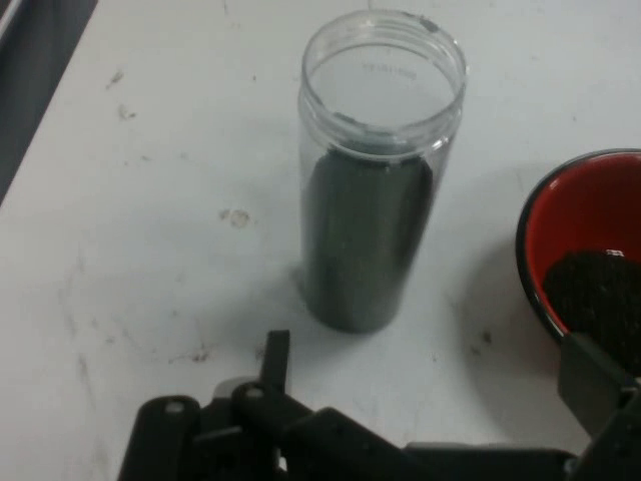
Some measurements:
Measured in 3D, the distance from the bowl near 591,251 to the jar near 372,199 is 20 centimetres.
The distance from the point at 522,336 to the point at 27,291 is 30 centimetres.
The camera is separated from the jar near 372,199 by 24 centimetres.
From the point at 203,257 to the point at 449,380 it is 17 centimetres.
